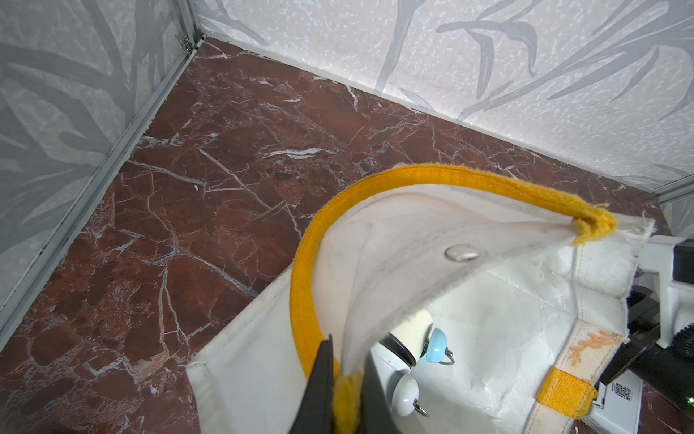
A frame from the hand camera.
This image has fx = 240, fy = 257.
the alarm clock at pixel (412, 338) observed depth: 10 in
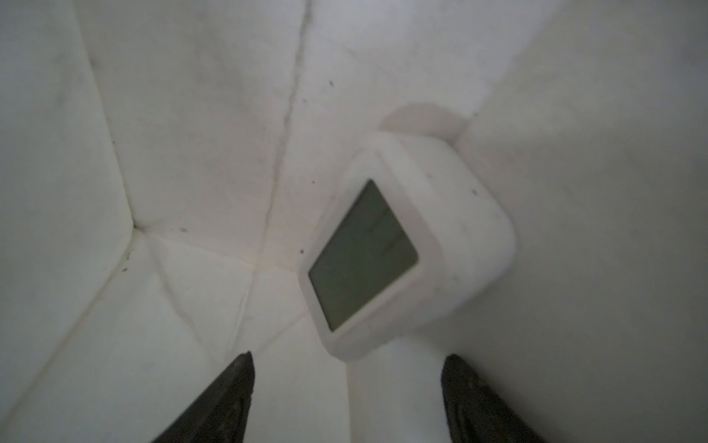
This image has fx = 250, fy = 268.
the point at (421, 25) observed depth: 3 in
